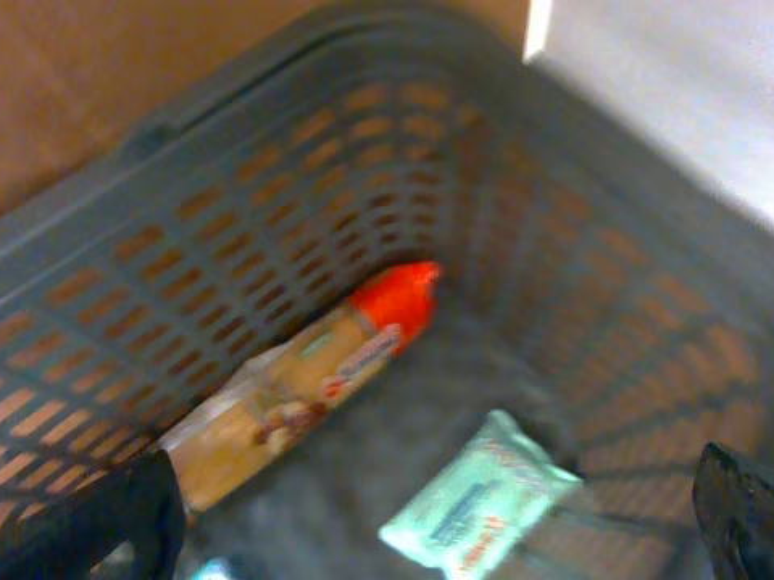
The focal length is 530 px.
Considering only the image's vertical axis, the way the grey plastic lattice basket located at (x=376, y=147) lies from the green packet is up.
From the camera's view, the grey plastic lattice basket located at (x=376, y=147) is located, with respect to the hand, on the left.
In the image, the sideways direction toward the green packet for the gripper is right.
